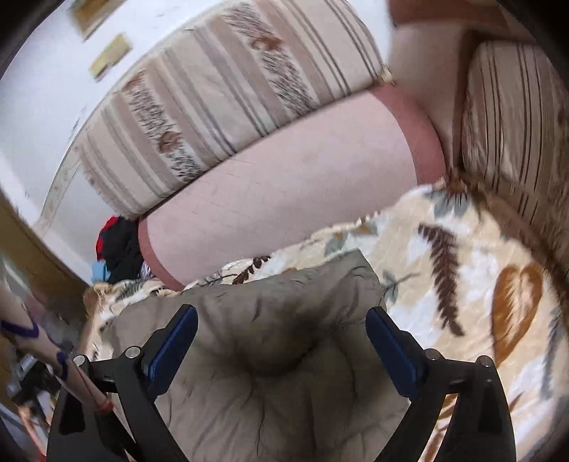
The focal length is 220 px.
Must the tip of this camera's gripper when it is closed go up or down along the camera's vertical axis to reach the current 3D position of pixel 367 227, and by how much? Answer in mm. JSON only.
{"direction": "up", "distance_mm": 70}

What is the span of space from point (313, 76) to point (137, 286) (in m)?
0.74

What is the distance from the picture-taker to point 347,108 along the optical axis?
36.3cm

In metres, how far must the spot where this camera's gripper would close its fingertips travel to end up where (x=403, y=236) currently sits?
0.30

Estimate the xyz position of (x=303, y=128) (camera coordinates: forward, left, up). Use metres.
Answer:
(0.386, -0.044, 0.231)

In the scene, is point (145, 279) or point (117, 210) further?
point (145, 279)

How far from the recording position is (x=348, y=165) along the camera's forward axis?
1.209 ft

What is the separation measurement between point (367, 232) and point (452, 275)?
182 millimetres

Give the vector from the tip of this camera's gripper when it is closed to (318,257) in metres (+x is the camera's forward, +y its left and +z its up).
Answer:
(0.268, -0.067, 0.014)

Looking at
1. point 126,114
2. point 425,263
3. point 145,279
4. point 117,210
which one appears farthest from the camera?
point 145,279

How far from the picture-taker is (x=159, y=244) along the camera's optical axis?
0.49m

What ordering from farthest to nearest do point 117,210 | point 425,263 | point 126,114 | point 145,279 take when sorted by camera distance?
point 145,279
point 117,210
point 126,114
point 425,263

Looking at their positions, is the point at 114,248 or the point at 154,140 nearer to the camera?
the point at 154,140

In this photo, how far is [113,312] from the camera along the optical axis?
0.55 metres

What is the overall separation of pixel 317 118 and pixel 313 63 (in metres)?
0.12

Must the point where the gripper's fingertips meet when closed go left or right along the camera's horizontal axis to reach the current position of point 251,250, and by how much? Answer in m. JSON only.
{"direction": "left", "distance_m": 0.065}

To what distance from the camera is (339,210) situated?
415 mm

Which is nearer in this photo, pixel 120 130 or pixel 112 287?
pixel 120 130

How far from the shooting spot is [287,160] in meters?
0.39

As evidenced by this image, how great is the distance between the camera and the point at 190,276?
525 mm

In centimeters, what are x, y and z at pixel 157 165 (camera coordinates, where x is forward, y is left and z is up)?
(40.7, 27.6, 17.9)

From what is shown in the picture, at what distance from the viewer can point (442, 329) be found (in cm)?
21.1

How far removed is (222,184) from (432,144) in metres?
0.45

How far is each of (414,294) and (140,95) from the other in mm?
637

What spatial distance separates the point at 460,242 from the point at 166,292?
27.42 inches

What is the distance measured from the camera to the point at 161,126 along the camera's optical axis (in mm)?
363

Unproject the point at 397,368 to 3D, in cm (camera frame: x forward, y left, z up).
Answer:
(6.9, -4.7, -5.0)
